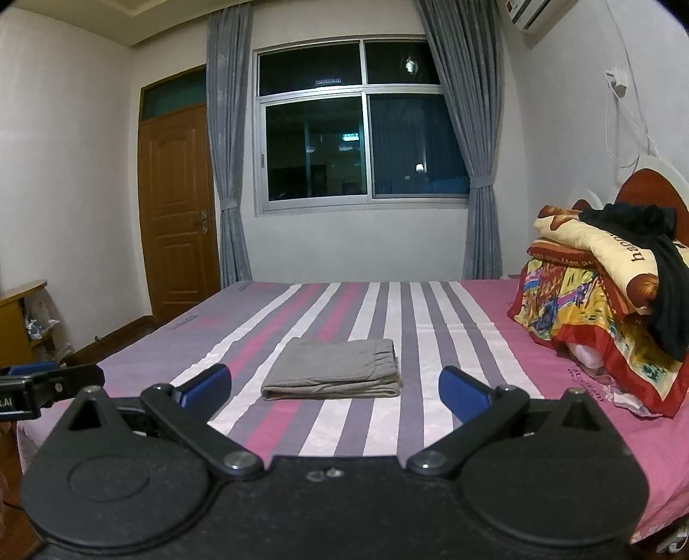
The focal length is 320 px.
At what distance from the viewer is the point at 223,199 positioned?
7.210 ft

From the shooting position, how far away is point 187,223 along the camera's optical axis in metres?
2.407

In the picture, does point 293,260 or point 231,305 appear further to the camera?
point 293,260

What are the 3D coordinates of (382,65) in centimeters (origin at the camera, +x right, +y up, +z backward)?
(36.8, 176.1, -201.7)

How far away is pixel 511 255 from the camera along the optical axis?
84.83 inches

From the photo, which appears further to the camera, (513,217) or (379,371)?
(513,217)

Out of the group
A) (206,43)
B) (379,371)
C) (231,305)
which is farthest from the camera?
(206,43)

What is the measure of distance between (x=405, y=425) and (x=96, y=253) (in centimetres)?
259.2

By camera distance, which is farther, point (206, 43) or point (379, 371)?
point (206, 43)

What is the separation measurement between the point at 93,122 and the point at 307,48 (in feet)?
6.167

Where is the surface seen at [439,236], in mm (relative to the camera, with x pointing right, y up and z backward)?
(768, 400, -2228)

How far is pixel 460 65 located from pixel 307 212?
166.7 cm

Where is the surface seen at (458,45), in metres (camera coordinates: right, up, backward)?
(0.947, 1.880, -1.758)

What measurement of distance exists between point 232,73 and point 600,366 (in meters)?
2.741

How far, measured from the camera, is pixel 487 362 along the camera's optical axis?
0.721 m

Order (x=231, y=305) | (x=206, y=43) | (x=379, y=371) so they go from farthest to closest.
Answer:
(x=206, y=43) > (x=231, y=305) > (x=379, y=371)

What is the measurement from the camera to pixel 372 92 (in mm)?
2081

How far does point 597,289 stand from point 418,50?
2343 mm

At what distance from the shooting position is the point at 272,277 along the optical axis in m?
2.435

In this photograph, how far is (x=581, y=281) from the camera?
2.162 feet

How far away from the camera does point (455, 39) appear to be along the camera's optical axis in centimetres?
174.9

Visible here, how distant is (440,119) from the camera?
6.791ft

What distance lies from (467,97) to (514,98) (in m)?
0.441
